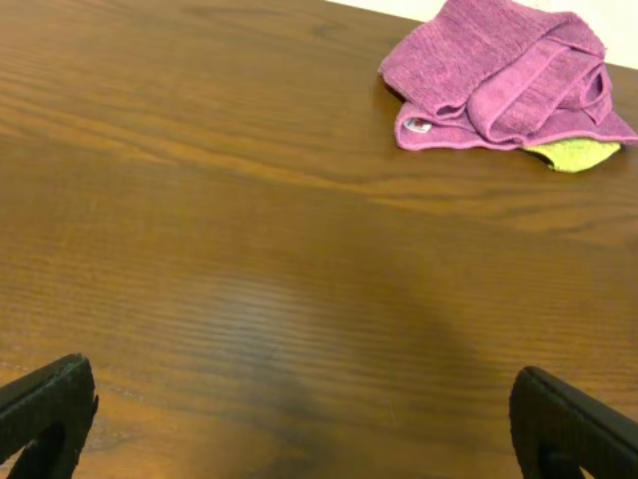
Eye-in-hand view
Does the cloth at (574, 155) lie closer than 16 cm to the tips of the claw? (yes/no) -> No.
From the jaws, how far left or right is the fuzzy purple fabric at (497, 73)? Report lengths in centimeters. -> 18.0 right
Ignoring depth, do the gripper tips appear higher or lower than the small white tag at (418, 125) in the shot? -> Lower.
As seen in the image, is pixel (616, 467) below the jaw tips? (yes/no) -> Yes.
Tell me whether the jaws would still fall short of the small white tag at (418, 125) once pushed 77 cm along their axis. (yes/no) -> No.
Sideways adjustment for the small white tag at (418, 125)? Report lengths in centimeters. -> 10.0 right
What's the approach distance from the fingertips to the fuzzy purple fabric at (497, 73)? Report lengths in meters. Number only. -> 0.352
